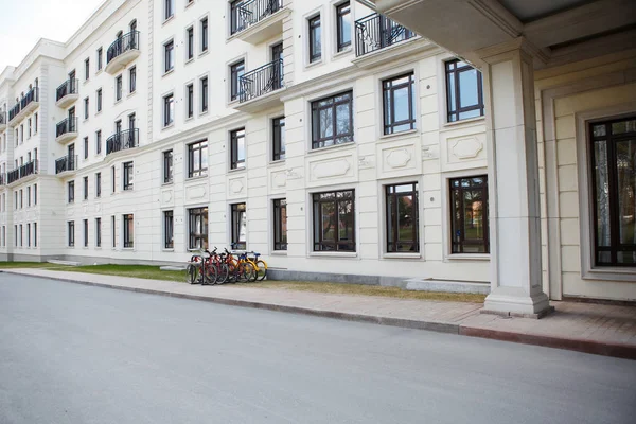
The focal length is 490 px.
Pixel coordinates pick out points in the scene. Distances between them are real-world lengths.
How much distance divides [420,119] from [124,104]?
21087mm

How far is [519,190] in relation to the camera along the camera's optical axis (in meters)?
8.66

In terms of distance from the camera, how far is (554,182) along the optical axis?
33.9 ft

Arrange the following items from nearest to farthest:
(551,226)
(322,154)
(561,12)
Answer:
(561,12) → (551,226) → (322,154)

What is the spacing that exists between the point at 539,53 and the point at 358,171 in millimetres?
6700

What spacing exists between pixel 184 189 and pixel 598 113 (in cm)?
1813

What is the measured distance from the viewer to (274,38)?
1902 centimetres

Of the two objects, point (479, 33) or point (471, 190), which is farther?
point (471, 190)

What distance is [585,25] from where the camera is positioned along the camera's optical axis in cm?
846

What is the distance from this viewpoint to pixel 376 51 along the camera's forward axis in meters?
14.2

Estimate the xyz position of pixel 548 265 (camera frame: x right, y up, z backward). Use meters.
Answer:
(4.92, -1.14, -10.37)

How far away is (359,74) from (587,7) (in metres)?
7.98

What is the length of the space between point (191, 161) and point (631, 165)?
18.5 m

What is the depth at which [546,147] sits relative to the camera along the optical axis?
10.5 metres

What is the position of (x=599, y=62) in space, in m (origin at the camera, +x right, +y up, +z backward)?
(5.66, 3.02, -9.77)

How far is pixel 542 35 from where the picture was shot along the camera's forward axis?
880 cm

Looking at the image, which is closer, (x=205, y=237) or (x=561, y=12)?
(x=561, y=12)

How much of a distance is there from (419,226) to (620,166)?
5.25m

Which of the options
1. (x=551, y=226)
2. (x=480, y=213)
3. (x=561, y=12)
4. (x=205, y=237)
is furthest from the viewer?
(x=205, y=237)

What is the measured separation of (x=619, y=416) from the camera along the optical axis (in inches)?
167

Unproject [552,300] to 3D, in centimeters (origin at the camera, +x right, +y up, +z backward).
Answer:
(495, -187, -1024)

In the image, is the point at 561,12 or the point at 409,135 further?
the point at 409,135

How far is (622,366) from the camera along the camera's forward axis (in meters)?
5.84
